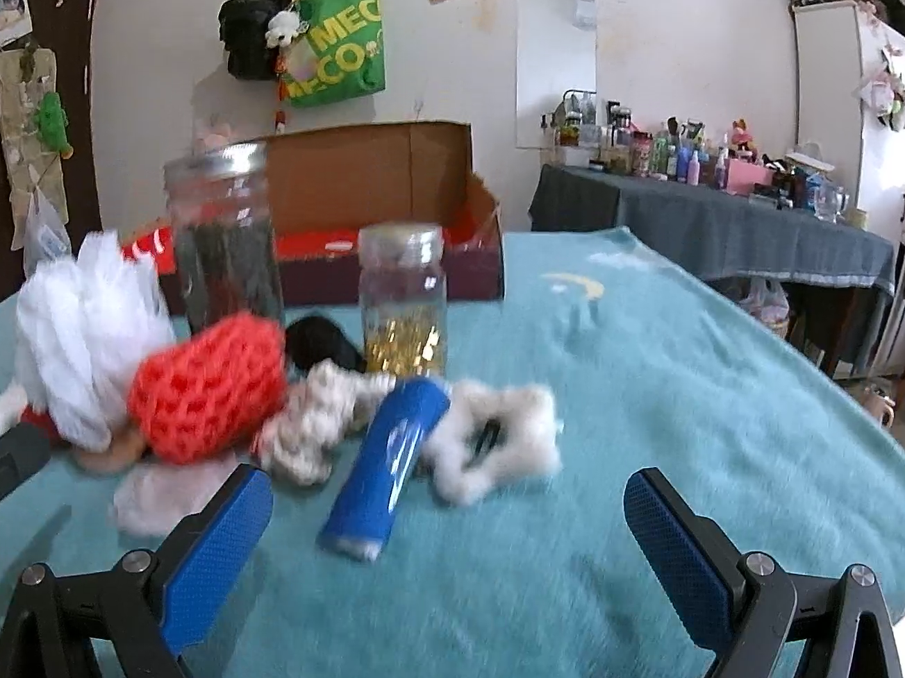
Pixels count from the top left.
<question>What gripper opening do I need for the blue roll in mm?</question>
<answer>19mm</answer>
<question>Along the viewing direction, how far away is the crumpled tissue?
A) 133mm B) 222mm</question>
<answer>A)</answer>
<question>Checking: how far is the open cardboard box from my camera right now?
A) 526mm B) 258mm C) 126mm</question>
<answer>A)</answer>
<question>what depth is the blue roll at
A) 142mm B) 78mm C) 260mm</question>
<answer>A)</answer>
